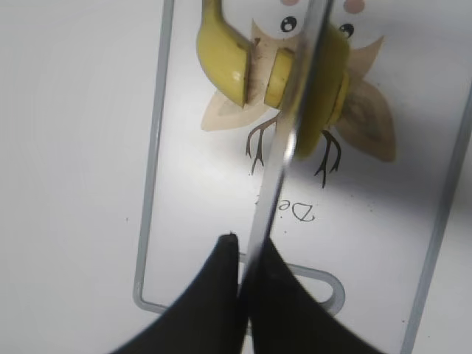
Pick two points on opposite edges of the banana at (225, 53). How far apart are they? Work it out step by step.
Actual size ≈ 3.4 cm
Edges: (198, 53), (250, 53)
Size in the image = 250 - 198 = 52 px
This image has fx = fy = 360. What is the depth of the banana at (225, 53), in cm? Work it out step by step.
Depth = focal length * actual size / size in the image = 360 * 3.4 / 52 = 23.5 cm
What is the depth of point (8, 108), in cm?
29.3
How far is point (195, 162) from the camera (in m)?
0.274
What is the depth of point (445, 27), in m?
0.236
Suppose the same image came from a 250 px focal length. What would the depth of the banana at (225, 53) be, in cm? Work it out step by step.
Depth = focal length * actual size / size in the image = 250 * 3.4 / 52 = 16.3 cm
